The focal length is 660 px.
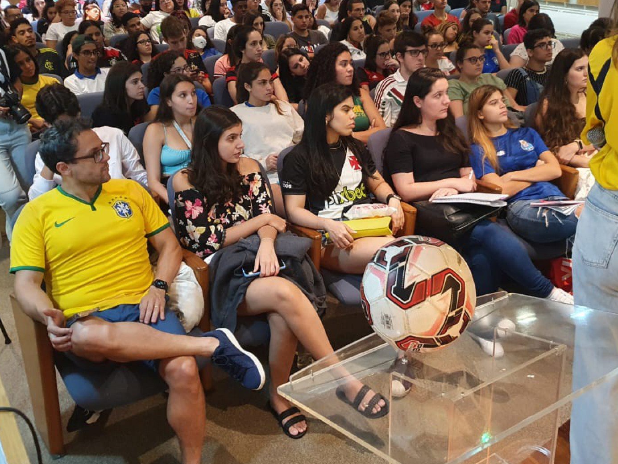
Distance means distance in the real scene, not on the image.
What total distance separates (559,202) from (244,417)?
5.66 feet

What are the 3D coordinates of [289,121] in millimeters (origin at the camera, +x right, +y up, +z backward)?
(-114, 646, -3834)

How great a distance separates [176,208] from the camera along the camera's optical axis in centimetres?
269

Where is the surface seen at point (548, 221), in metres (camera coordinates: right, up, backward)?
(1.11, 0.05, -2.99)

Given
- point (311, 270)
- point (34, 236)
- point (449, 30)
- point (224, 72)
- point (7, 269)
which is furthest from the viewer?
point (449, 30)

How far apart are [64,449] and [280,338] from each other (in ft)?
2.92

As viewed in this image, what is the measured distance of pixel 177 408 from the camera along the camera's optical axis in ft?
7.30

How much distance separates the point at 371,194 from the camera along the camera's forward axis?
10.3 feet

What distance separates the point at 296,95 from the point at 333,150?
2106 millimetres

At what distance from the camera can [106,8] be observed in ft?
34.3

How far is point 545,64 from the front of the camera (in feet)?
14.8

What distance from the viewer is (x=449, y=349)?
1497mm

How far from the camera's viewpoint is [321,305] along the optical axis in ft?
8.72

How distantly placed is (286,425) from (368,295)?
117cm

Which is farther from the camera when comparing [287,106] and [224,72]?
[224,72]

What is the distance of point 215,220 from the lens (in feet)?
8.96

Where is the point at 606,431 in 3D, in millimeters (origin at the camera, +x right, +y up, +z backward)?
(792, -529, -1732)

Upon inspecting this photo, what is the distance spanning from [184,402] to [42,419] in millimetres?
611

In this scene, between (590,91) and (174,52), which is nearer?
(590,91)

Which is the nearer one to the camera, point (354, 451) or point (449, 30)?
point (354, 451)

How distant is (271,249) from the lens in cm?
261

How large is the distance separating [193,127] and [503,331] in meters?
1.88

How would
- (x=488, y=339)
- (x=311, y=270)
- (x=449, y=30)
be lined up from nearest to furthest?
(x=488, y=339)
(x=311, y=270)
(x=449, y=30)
